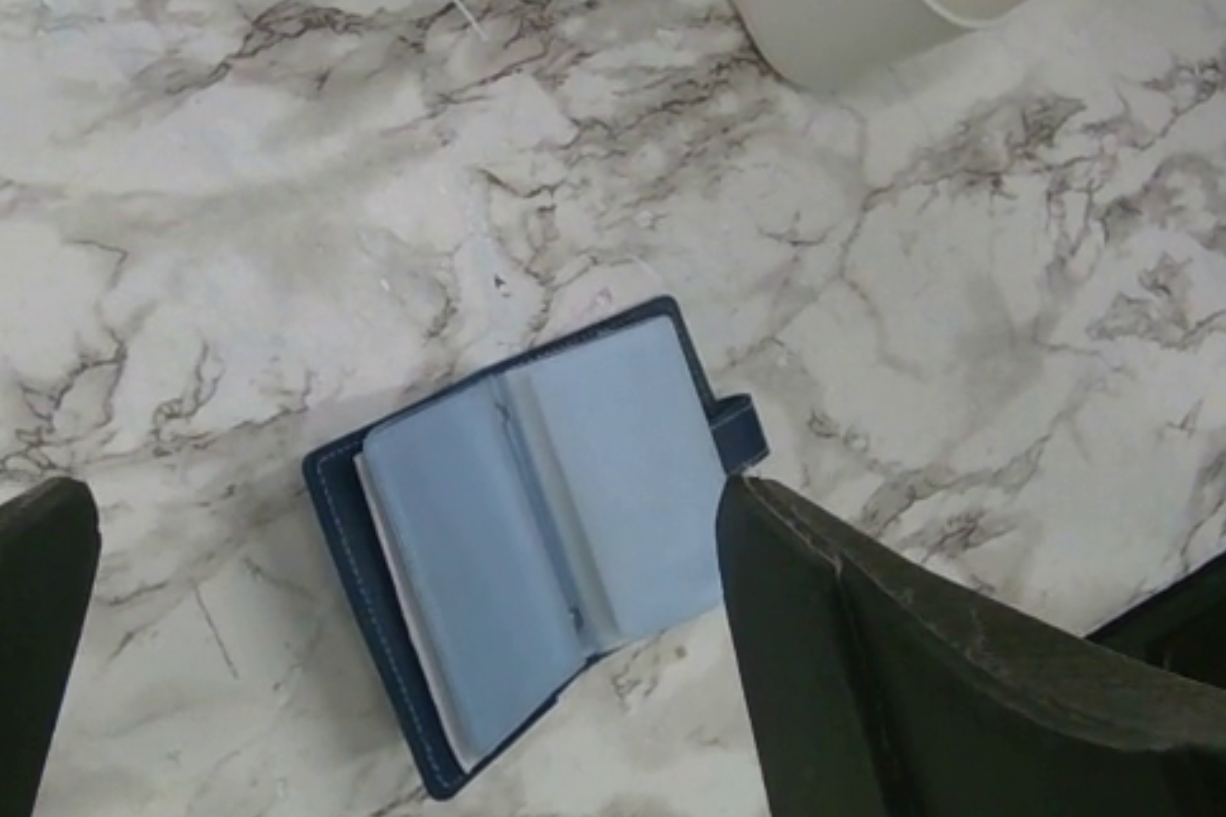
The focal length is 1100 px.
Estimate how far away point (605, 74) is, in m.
0.38
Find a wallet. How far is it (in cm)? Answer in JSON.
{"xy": [519, 501], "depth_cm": 33.9}
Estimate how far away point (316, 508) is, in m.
0.33
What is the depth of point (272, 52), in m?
0.34
